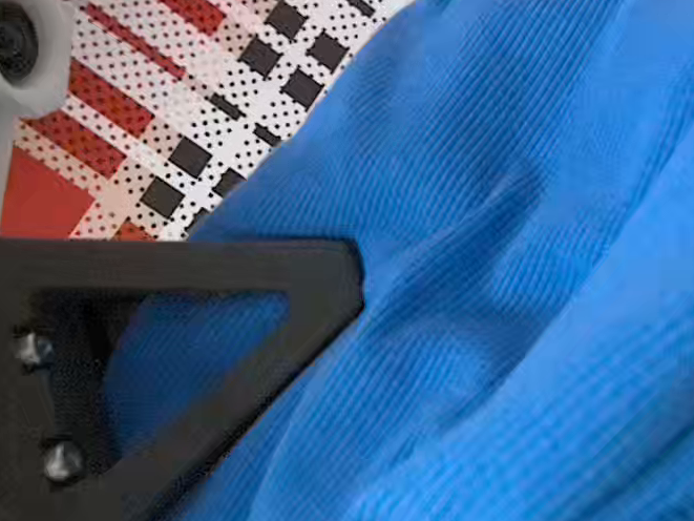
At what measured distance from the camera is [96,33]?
1.674 feet

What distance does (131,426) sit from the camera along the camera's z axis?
6.66 inches

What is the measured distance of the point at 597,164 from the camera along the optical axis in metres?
0.124

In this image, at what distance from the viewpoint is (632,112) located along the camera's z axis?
118 mm

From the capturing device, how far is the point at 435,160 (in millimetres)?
150

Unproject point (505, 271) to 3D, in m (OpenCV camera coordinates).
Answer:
(0.032, 0.002, 0.133)

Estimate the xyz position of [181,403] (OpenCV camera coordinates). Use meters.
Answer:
(-0.033, 0.029, 0.167)

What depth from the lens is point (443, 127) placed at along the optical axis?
0.149 m

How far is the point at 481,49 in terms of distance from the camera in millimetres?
146

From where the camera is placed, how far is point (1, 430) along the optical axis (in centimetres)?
15.3

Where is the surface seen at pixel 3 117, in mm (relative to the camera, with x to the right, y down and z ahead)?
(-86, -36, 208)

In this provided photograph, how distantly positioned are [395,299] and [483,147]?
0.116ft

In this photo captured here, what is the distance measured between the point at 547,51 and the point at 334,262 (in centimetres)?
6.2

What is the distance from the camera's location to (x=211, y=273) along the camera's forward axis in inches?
6.46
